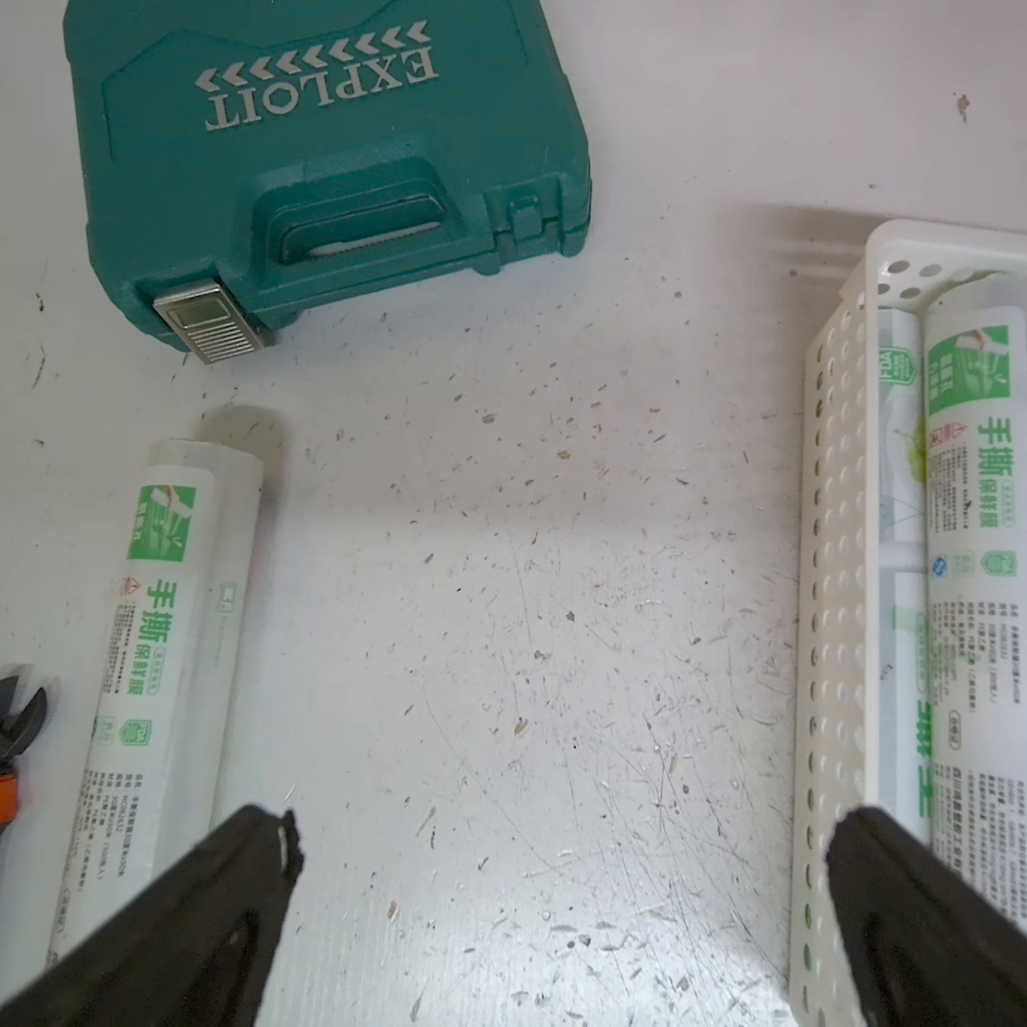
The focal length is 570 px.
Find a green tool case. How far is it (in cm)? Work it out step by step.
Location: (321, 151)
Endpoints: (85, 186), (582, 128)
Apparent size = √((582 - 85)² + (186 - 128)²) = 500 px
Physical size ≈ 23.9 cm
Depth = focal length · physical size / apparent size = 570 · 23.9 / 500 = 27.2 cm
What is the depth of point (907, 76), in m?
0.37
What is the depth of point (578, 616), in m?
0.29
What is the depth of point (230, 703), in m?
0.28
